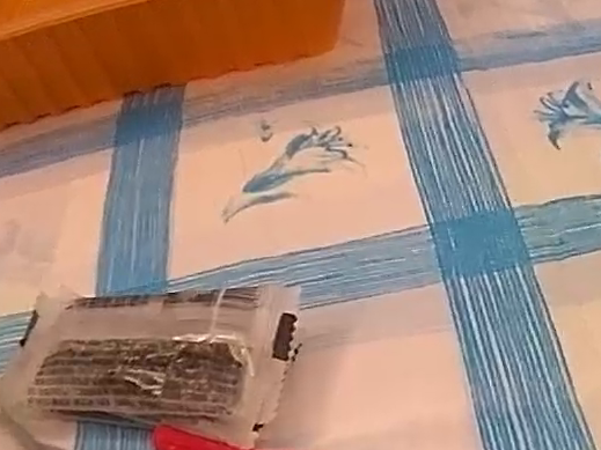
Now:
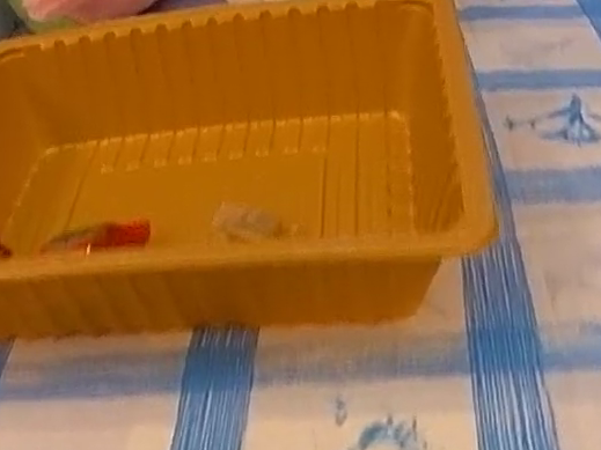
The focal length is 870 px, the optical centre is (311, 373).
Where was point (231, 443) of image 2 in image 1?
[163, 175]
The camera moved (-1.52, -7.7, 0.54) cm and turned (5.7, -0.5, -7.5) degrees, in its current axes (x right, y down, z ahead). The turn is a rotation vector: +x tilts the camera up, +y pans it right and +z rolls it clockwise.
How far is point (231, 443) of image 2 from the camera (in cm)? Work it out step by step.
In image 1: (163, 175)
Lens distortion: too large to triangulate
Estimated depth: about 32.7 cm
